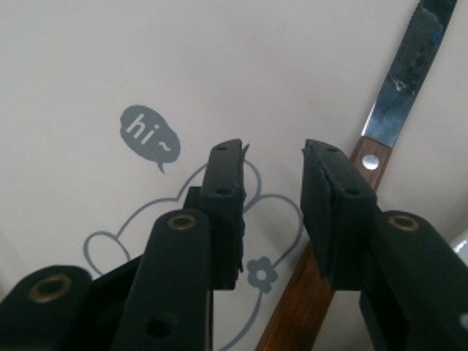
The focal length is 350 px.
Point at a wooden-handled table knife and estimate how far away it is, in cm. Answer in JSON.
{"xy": [299, 315], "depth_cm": 11.1}
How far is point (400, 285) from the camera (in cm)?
5.8
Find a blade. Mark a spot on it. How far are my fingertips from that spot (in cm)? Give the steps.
Where the fingertips would meet: at (273, 181), depth ≈ 11.2 cm
Blade: at (422, 38), depth ≈ 14.4 cm
Forward = object depth − fingertip depth = 14.4 − 11.2 = 3.2 cm
Right of the fingertips ≈ 6.6 cm
Down from the fingertips ≈ -5.8 cm
Total distance = √(forward² + right² + down²) = √(3.2² + 6.6² + (-5.8)²) = 9.4 cm
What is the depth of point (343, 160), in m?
0.089
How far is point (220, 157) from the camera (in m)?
0.095
